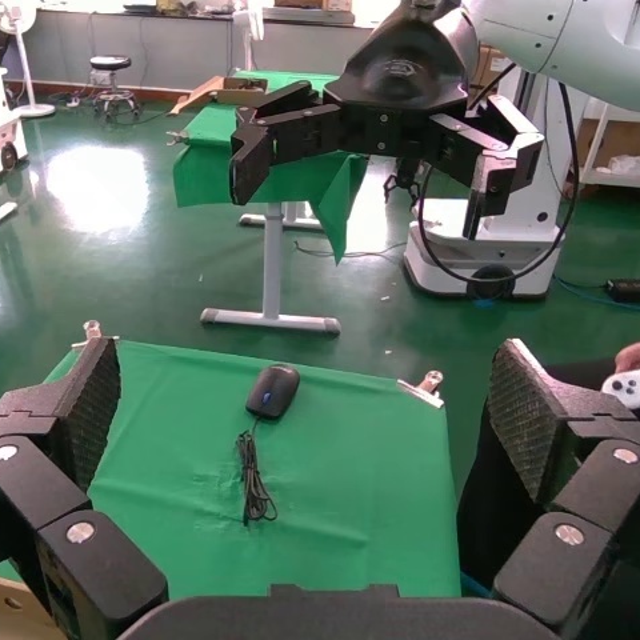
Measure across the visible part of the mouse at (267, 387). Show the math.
True size ≈ 6.5 cm
Opposite edges: (254, 381), (292, 400)
Size in pixels = √((292 - 254)² + (400 - 381)²) = 42 px
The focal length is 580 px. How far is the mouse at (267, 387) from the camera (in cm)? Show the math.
Depth = focal length × true size / size in pixels = 580 × 6.5 / 42 = 89.8 cm
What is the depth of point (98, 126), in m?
4.37
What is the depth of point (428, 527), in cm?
69.3
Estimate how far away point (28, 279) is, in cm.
248.8
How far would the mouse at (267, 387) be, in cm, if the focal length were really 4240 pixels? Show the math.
Depth = focal length × true size / size in pixels = 4240 × 6.5 / 42 = 656.2 cm
